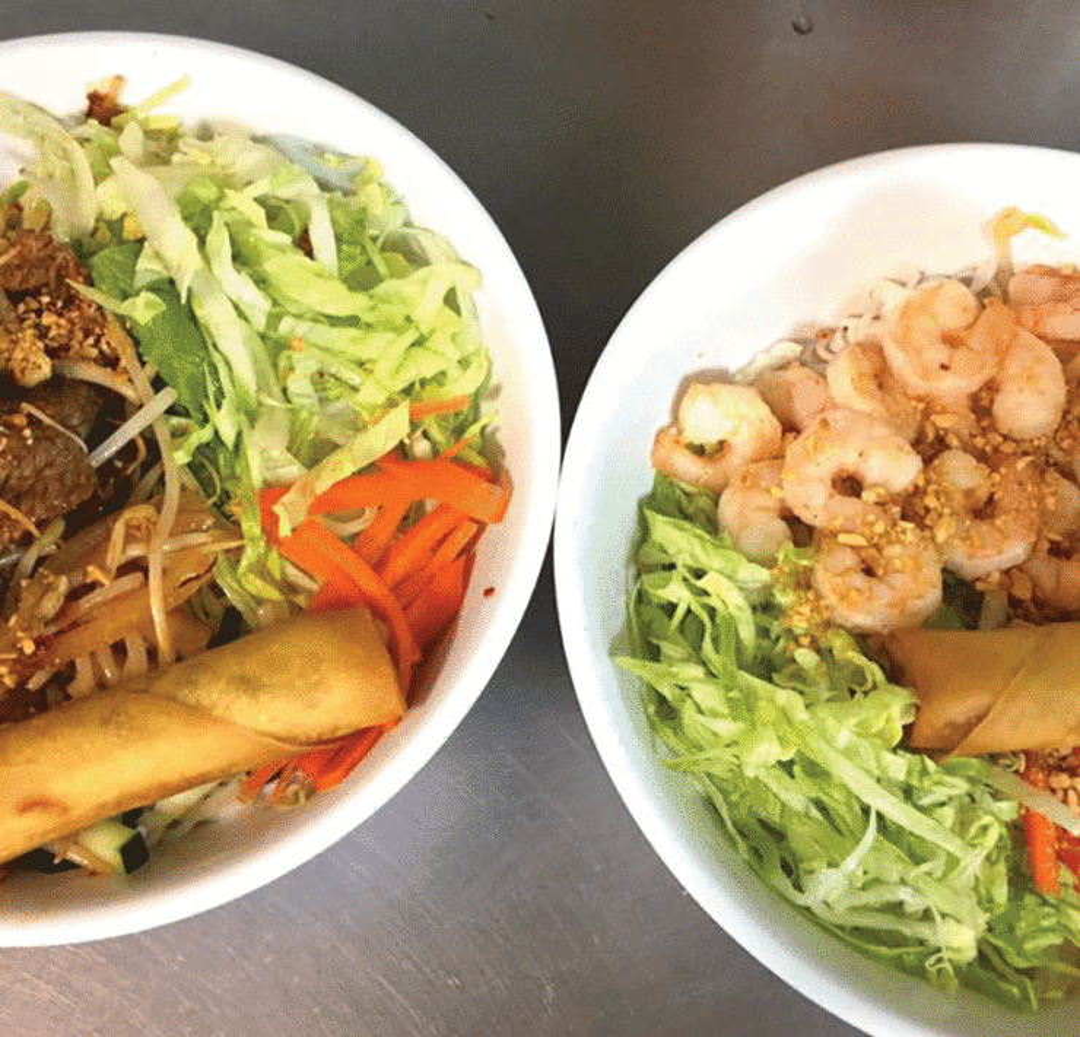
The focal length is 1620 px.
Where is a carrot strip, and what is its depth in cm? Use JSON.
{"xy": [362, 576], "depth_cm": 36.2}
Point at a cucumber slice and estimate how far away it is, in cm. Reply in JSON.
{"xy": [116, 844], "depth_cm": 35.2}
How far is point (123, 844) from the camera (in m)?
0.35
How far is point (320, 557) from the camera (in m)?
0.36
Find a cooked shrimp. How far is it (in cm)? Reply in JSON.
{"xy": [844, 462], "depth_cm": 36.2}
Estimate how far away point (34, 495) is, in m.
0.35
